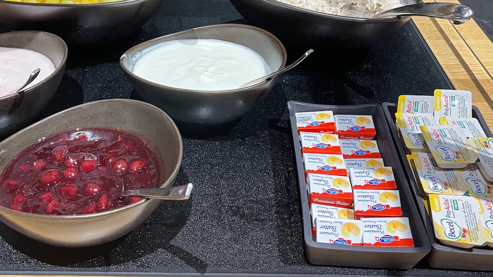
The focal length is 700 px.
Q: How wide is the black plastic tray at pixel [402, 187], for grasping purposes?
(A) 23 cm
(B) 5 cm
(C) 11 cm
A: C
Q: Tell me the distance between the camera and the metal serving spoon in yogurt at pixel [277, 71].
(A) 79 cm
(B) 36 cm
A: A
